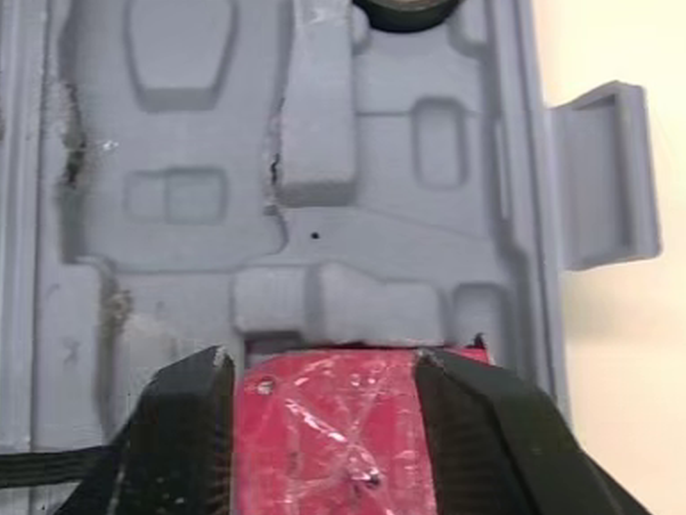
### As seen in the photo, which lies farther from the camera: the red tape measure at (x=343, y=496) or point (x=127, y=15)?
point (x=127, y=15)

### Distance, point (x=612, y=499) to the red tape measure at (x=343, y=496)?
about 7.4 centimeters

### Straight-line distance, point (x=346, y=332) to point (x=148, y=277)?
about 4.8 centimeters

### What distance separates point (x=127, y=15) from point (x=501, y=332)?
about 12.1 centimeters

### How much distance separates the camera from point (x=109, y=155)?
about 16.5 centimeters

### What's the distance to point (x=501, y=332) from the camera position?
about 16.6 centimeters

